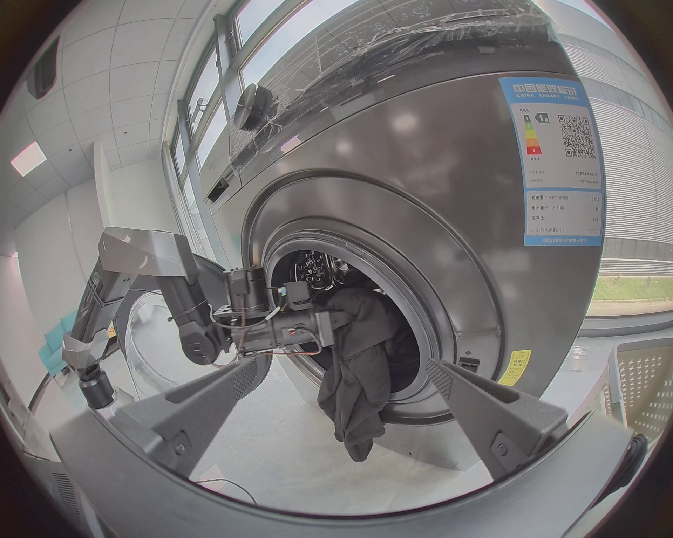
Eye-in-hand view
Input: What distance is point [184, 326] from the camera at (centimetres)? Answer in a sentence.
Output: From where the picture was taken, point [184, 326] is about 19.4 cm away.
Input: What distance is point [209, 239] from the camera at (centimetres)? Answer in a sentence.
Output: From where the picture was taken, point [209, 239] is about 214.4 cm away.
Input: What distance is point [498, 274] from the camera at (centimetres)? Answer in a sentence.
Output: From where the picture was taken, point [498, 274] is about 10.5 cm away.
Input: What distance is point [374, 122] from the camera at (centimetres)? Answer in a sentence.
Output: From where the picture was taken, point [374, 122] is about 11.0 cm away.
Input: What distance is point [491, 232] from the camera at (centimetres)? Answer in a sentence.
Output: From where the picture was taken, point [491, 232] is about 9.9 cm away.
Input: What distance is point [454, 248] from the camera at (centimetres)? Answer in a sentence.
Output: From where the picture was taken, point [454, 248] is about 12.0 cm away.
